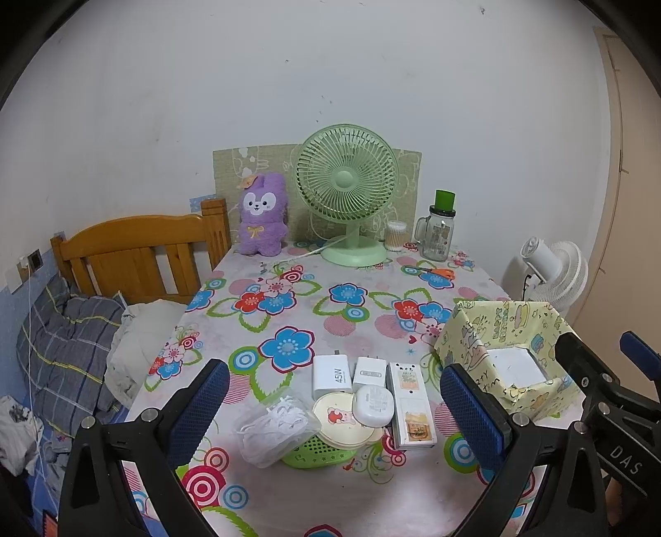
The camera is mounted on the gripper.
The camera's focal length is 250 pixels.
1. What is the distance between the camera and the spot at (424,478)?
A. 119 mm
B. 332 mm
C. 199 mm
C
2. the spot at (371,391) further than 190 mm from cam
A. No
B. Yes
B
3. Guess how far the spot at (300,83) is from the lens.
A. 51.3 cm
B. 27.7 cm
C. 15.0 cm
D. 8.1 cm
A
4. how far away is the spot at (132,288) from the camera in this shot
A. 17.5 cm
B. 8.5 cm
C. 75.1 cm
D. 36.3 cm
C
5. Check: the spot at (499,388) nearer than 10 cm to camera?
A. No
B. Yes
A
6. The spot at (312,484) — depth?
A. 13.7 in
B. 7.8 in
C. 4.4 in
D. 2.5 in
B
